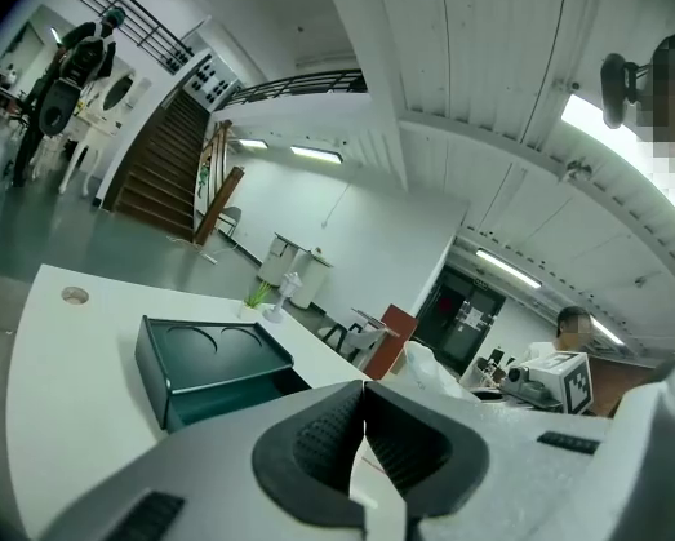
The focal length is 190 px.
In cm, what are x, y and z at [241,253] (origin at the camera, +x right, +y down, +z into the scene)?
(-186.2, -34.1, 365.4)

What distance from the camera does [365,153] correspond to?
113.72 inches

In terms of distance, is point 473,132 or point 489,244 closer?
point 473,132

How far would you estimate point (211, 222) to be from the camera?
8.474 ft

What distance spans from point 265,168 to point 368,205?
9.337ft

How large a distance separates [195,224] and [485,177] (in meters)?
3.944

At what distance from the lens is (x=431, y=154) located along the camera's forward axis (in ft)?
6.835

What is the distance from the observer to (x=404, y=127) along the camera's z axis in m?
1.732

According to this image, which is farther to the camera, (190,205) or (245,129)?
(245,129)

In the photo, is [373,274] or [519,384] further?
[373,274]

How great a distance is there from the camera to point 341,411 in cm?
7.1

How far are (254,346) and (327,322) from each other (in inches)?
94.02

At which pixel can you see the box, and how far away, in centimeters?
[207, 368], 23.0 centimeters

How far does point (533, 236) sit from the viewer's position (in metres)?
1.943

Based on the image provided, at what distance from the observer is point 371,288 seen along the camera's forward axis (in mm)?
2716

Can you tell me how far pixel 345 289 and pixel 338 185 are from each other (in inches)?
73.53

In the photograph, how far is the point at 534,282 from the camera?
208.8 centimetres

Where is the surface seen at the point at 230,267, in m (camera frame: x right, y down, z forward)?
(-1.500, -0.051, 2.588)
